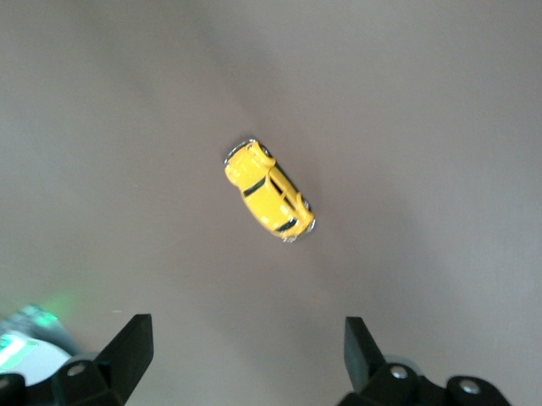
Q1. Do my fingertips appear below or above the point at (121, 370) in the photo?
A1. above

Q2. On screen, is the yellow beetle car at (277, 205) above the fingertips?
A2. yes

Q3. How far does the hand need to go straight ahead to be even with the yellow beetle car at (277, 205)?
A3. around 0.148 metres

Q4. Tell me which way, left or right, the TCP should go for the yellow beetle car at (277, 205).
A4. right

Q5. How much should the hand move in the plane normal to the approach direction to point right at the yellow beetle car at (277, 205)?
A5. right 0.016 metres, up 0.042 metres

